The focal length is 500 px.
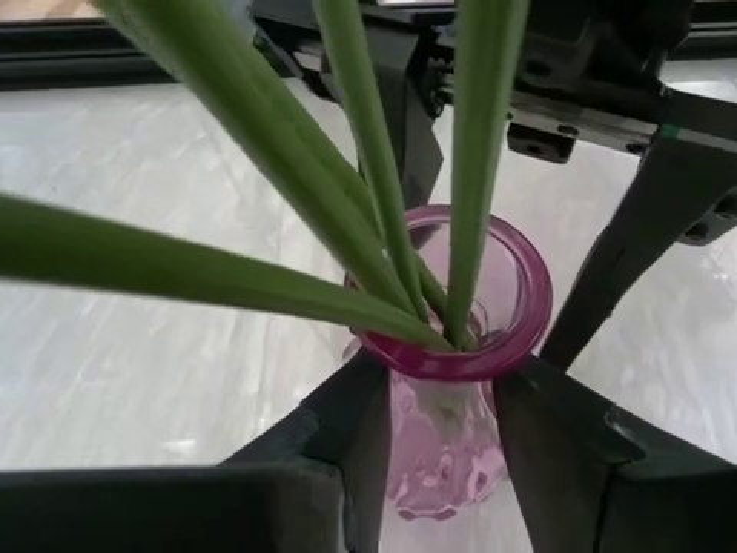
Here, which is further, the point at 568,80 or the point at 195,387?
the point at 195,387

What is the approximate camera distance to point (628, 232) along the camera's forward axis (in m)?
0.12

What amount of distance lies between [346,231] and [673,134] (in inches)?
3.49

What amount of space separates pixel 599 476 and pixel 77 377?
0.21m

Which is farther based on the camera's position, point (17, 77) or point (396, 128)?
point (17, 77)

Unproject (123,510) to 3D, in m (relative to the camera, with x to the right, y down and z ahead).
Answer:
(-0.017, 0.017, 0.036)

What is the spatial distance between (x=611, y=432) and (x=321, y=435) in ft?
0.13

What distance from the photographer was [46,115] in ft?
1.11

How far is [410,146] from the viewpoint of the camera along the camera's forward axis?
142mm

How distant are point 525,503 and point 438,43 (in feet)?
0.38

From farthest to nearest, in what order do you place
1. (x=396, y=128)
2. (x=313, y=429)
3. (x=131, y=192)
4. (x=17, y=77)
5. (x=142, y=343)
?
1. (x=17, y=77)
2. (x=131, y=192)
3. (x=142, y=343)
4. (x=396, y=128)
5. (x=313, y=429)

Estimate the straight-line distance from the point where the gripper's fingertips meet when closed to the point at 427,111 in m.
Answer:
0.08

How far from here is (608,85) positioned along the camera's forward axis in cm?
12.2

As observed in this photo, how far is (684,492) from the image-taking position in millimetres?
43

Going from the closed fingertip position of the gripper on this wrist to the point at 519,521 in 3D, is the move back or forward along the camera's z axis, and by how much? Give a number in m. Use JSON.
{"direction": "forward", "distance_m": 0.052}

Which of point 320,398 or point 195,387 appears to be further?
point 195,387

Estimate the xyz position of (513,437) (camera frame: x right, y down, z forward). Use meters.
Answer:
(0.026, 0.029, 0.088)

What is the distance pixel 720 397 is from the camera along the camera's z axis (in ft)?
0.59

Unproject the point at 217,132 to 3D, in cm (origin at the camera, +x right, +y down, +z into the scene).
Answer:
(-9.3, -8.9, 31.4)

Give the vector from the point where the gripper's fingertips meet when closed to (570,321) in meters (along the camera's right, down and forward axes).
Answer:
(0.034, -0.009, 0.014)

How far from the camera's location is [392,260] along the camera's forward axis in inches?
3.16

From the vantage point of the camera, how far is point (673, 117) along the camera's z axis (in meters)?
0.11

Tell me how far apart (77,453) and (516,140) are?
0.19 metres

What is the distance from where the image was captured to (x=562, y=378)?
0.272 feet

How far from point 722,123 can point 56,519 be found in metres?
0.14

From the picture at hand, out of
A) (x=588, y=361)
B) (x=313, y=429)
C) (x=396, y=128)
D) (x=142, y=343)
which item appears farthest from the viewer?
(x=142, y=343)

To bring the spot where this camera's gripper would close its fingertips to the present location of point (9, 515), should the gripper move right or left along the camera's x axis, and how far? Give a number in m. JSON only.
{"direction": "left", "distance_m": 0.043}
